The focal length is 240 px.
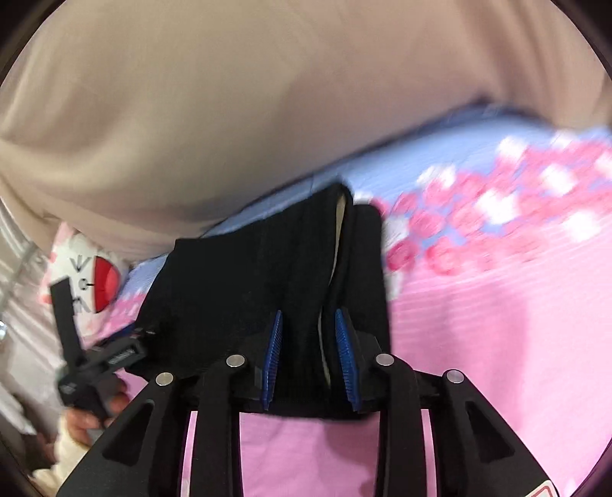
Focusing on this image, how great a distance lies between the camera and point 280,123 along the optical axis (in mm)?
186

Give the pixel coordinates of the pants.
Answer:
(244,275)

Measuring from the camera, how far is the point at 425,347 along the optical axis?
0.448 ft

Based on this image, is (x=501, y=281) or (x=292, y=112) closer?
(x=501, y=281)

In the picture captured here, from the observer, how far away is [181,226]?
37.7cm

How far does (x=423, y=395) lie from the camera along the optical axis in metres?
0.063

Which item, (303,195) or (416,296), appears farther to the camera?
(303,195)

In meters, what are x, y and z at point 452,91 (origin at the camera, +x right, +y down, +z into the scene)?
(0.140, -0.161, 0.154)

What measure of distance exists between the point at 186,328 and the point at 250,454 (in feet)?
0.438

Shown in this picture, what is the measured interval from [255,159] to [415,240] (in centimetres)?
17.5

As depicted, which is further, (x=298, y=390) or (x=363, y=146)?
(x=363, y=146)

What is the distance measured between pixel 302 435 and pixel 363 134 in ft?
0.891

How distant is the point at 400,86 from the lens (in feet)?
0.509

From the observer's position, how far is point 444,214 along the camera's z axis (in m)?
0.188

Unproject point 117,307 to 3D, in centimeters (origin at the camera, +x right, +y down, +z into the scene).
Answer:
(-61.5, 16.0, 56.9)

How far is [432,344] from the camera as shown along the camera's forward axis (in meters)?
0.135

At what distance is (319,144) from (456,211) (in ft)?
0.485

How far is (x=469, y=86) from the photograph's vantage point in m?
0.143
